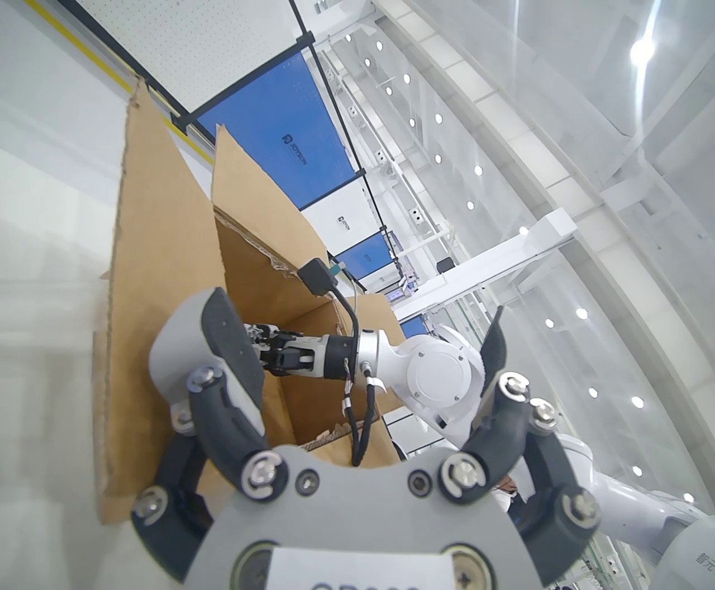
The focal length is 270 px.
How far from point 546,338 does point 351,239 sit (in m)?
5.18

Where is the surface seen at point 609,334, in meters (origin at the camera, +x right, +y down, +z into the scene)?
(4.528, 0.750, 4.714)

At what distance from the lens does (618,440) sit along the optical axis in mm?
5279

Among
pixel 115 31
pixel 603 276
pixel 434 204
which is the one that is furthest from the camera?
pixel 434 204

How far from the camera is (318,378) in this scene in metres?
0.50

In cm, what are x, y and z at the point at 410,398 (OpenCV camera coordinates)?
(5.2, 11.8, 30.2)

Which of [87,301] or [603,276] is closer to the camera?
[87,301]

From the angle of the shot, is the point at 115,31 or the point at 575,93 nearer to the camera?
the point at 115,31

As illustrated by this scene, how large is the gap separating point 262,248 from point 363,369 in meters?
0.20

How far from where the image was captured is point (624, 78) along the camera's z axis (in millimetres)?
3227

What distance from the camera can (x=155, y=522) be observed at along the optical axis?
6.3cm

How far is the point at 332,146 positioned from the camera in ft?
8.37

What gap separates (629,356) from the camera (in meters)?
4.46

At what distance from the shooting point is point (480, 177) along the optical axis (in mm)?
5890

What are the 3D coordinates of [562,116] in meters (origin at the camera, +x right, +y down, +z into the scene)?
(3.441, -3.116, 4.380)

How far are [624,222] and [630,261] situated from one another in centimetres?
67.1

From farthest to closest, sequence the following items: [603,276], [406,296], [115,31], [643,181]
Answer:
1. [406,296]
2. [603,276]
3. [643,181]
4. [115,31]

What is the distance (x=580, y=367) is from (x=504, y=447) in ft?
24.33

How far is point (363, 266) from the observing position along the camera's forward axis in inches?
192.31

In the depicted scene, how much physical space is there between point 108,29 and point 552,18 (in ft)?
18.58

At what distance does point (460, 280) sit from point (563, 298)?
2162 mm

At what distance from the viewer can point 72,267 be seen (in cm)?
25.6

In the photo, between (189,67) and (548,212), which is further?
(548,212)
